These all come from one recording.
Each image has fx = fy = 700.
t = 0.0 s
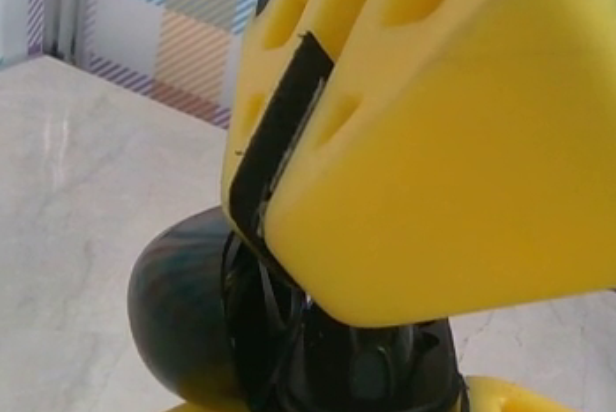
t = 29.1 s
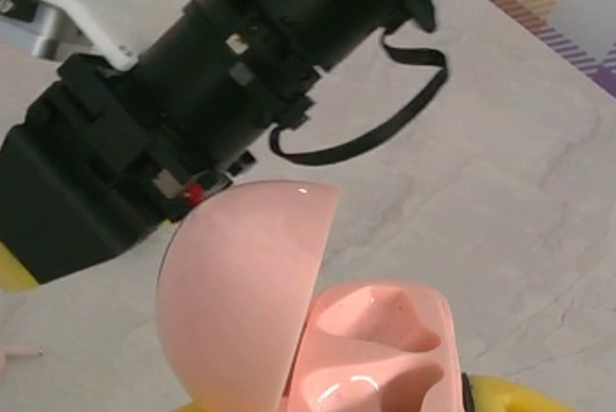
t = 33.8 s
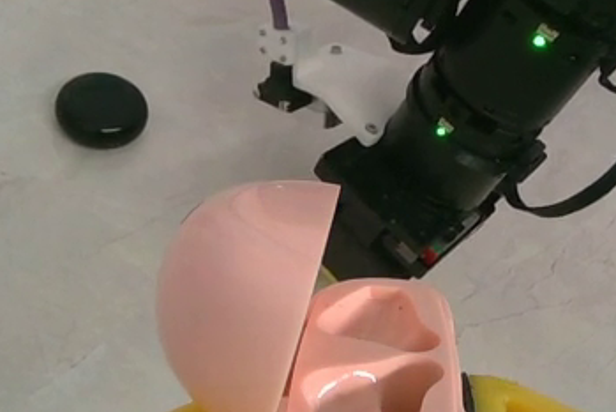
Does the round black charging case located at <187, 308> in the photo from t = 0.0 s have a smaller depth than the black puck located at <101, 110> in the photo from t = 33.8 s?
yes
